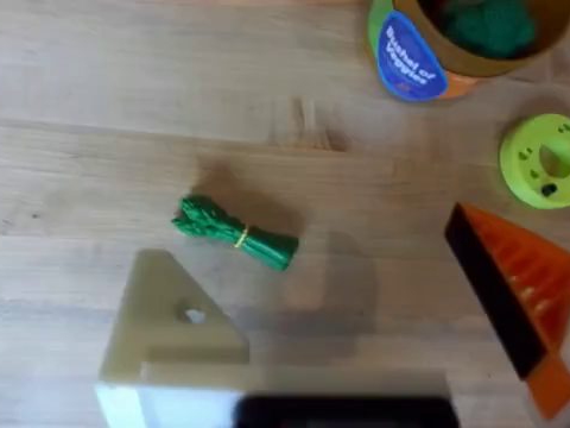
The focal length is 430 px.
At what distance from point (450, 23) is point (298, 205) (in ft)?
0.59

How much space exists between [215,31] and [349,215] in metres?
0.20

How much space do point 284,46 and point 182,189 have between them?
0.16 meters

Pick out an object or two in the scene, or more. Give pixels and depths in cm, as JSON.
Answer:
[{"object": "vegetable", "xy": [230, 233], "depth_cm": 32.7}]

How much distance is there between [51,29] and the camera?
345 mm

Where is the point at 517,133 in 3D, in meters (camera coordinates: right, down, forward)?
(0.212, -0.073, 0.419)

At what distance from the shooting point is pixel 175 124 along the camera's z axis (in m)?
0.36

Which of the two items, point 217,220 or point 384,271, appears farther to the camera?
point 384,271

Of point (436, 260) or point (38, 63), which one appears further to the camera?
point (436, 260)

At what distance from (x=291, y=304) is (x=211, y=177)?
0.405 ft

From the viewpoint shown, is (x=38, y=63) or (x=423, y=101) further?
(x=423, y=101)

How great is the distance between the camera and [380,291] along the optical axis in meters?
0.38

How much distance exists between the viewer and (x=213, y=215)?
12.79 inches

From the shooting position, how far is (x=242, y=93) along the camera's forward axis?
37.7 centimetres

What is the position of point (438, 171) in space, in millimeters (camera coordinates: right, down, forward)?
(139, -38, 410)

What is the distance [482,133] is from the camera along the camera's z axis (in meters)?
0.43

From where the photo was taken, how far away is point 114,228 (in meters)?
0.33

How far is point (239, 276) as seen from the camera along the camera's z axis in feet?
1.14
